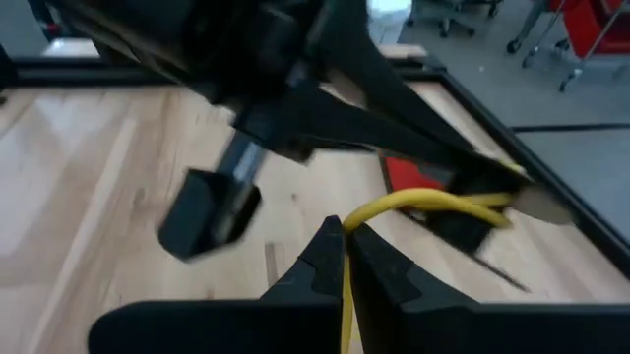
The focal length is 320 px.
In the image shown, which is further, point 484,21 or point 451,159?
point 484,21

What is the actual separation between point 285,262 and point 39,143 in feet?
1.157

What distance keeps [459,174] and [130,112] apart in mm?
473

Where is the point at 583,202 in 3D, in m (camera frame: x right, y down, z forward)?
(0.314, 0.027, 0.371)

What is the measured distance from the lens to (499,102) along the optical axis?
2260 mm

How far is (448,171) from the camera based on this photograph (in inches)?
5.15

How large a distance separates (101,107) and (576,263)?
0.633 meters

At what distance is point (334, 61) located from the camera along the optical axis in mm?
122

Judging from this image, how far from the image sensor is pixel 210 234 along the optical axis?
0.128 m

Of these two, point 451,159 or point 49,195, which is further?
point 49,195

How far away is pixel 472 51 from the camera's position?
294.6cm

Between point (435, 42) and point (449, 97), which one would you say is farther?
point (435, 42)

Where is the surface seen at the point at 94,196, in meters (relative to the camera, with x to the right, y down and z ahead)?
(-0.241, 0.019, 0.342)

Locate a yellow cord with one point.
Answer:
[423, 201]

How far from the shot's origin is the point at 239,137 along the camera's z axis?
0.456 ft

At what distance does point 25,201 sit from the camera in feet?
1.083

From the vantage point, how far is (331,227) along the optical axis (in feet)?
0.323

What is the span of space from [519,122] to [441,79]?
6.061ft
